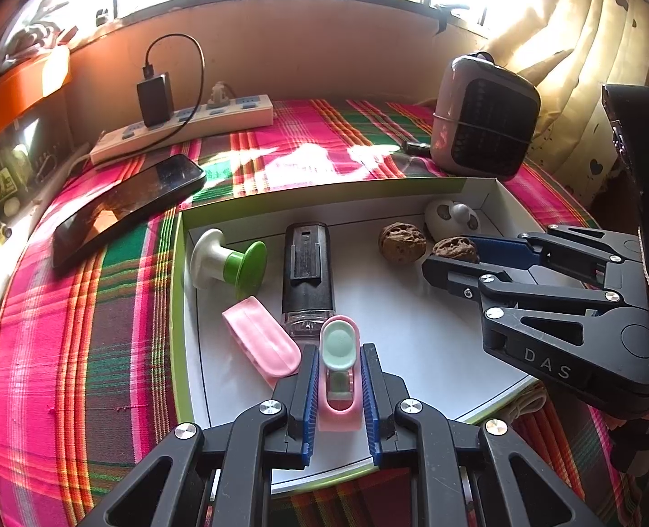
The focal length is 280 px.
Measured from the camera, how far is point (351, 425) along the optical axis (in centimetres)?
9.4

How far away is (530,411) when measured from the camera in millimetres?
107

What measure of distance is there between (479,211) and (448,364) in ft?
0.497

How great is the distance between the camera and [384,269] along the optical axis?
0.557 feet

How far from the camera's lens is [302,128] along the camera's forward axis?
31.8 centimetres

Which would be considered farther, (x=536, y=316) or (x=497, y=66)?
(x=497, y=66)

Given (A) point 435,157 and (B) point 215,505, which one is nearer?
(B) point 215,505

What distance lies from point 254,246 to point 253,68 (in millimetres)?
410

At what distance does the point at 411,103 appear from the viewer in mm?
468

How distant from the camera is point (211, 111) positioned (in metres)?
0.296

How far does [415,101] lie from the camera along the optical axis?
46.8 centimetres

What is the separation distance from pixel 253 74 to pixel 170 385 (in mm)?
467

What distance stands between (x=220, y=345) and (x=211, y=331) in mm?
10

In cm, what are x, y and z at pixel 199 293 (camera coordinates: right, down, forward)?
(-7.2, 1.6, 14.9)

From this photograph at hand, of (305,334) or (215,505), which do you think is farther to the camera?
(305,334)

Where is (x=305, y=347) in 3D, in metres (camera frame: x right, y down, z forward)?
(-0.008, 0.035, 0.112)

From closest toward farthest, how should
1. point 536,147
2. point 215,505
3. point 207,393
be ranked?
1. point 215,505
2. point 207,393
3. point 536,147

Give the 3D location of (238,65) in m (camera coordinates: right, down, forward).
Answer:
(-0.146, -0.332, 0.364)

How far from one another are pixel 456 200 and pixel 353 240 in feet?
0.316

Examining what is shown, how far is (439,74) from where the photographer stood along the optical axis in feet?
1.395

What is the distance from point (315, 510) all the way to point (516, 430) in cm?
11.2

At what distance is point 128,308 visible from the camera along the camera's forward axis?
141 millimetres

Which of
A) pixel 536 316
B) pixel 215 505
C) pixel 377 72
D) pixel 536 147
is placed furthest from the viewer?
pixel 536 147
